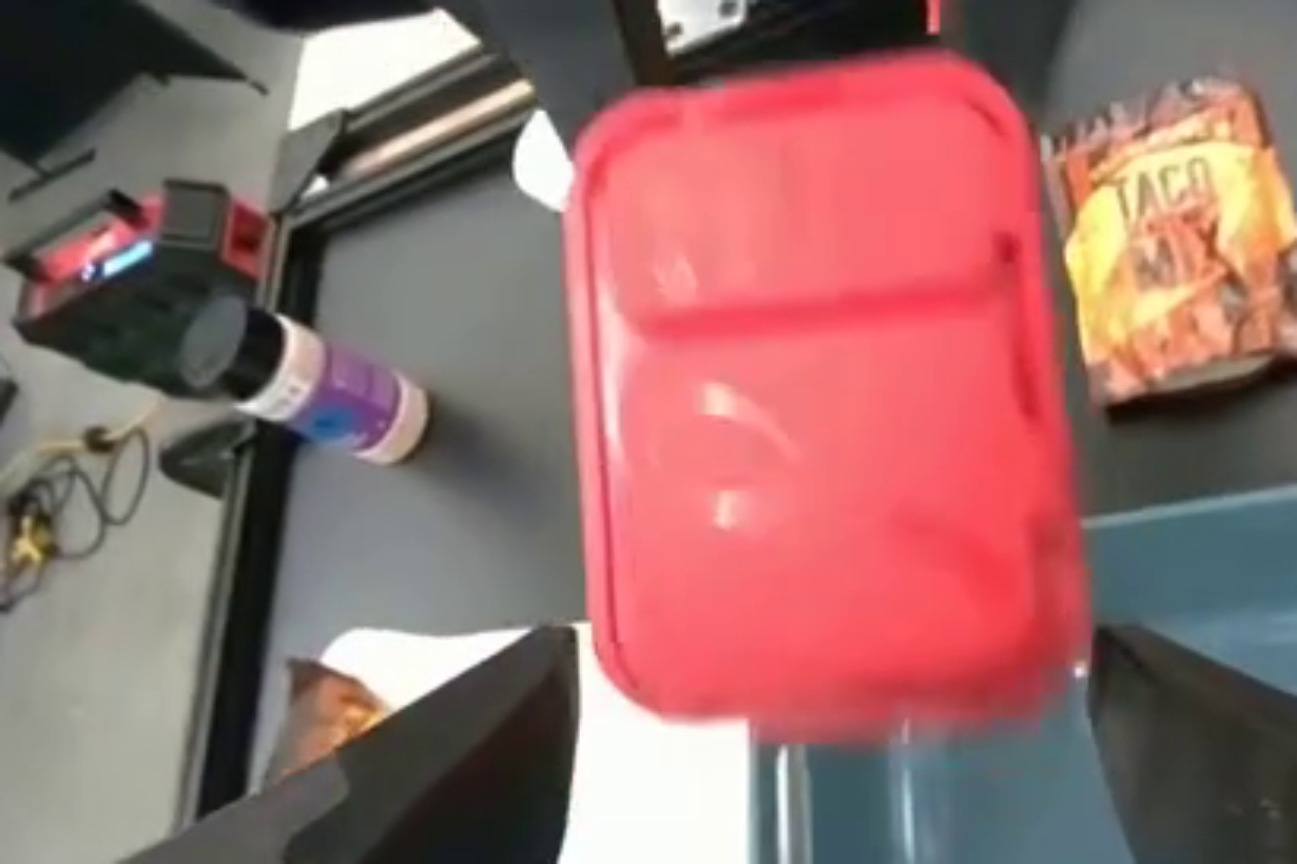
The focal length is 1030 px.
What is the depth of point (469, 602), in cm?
48.6
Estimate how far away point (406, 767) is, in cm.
7.2
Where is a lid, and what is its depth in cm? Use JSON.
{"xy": [827, 384], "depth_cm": 9.9}
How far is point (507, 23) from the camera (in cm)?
13.2
